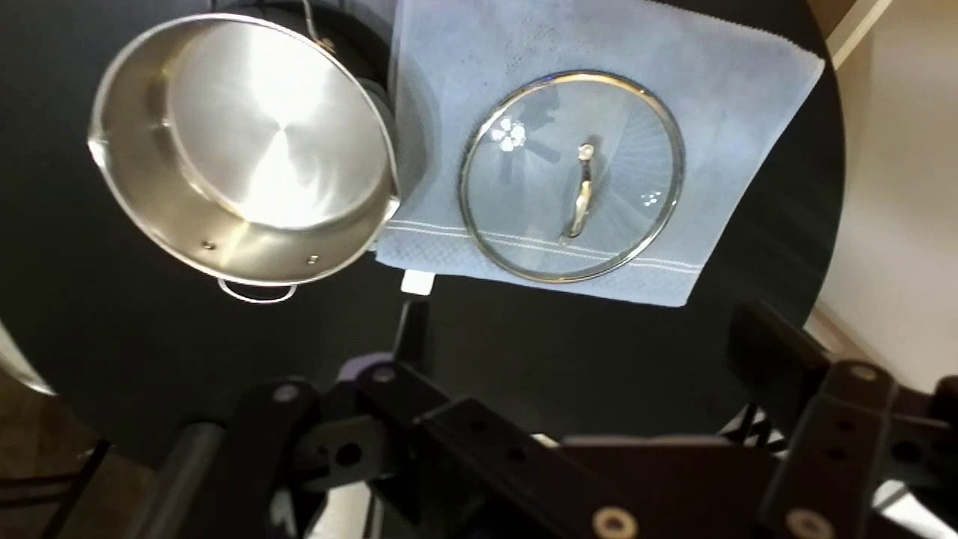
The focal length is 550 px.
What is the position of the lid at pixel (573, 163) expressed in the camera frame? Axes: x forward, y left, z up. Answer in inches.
(24.0, -4.0, 4.7)
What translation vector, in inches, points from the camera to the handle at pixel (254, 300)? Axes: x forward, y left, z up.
(26.7, 11.0, -1.4)
